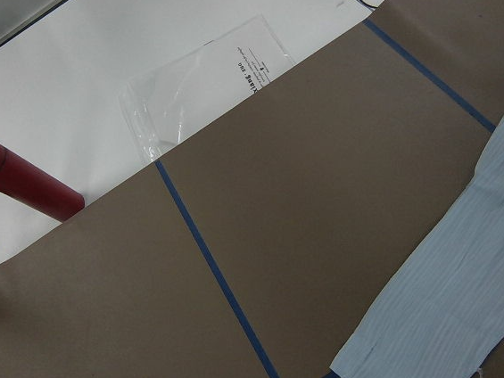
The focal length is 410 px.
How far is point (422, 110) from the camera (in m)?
0.569
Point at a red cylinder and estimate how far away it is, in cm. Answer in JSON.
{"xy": [20, 184], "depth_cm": 66.4}
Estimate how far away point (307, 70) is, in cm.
65.0
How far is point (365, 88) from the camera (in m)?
0.608
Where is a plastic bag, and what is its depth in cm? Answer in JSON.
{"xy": [199, 91], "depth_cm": 83.0}
